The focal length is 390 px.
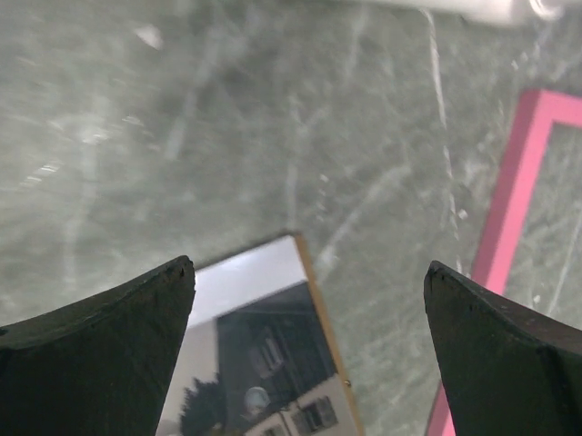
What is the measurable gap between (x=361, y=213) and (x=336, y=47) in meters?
0.117

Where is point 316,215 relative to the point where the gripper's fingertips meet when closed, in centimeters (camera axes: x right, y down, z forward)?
(1.2, -2.0, 13.5)

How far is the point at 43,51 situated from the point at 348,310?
0.854 ft

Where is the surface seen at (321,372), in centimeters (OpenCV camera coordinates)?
(2.6, 12.8, 32.2)

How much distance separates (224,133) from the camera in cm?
25.2

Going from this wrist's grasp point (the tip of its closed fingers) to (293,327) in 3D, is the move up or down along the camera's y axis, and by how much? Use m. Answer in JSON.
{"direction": "down", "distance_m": 0.066}

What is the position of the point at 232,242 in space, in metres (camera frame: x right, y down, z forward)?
(-0.040, 0.017, 0.274)

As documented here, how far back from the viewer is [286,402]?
1.056 ft

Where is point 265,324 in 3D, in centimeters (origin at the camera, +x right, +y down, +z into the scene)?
(-1.8, 8.0, 29.5)

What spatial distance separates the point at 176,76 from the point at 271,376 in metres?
0.227

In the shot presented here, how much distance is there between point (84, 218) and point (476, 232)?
295 mm

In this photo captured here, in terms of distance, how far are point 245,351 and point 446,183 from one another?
7.98 inches

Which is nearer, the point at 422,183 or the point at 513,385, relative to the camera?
the point at 513,385

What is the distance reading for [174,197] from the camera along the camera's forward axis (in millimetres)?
256

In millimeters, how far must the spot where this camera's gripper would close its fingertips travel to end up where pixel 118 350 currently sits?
72

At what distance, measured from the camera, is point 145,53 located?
229 mm

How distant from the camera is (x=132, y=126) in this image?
0.239 metres

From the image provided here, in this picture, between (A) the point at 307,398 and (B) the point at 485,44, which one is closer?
(B) the point at 485,44

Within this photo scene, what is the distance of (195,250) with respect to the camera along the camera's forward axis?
27.0 cm

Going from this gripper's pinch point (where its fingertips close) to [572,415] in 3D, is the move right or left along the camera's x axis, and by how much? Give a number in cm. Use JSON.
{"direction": "right", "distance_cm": 3.7}

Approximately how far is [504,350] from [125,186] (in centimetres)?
22.7

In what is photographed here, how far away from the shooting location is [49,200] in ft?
0.786

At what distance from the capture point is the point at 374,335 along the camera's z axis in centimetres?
33.0

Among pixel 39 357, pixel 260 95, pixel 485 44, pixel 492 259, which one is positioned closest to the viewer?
pixel 39 357

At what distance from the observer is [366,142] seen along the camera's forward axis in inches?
10.90

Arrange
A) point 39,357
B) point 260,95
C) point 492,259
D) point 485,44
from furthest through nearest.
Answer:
point 492,259, point 485,44, point 260,95, point 39,357

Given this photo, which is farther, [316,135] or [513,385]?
[316,135]
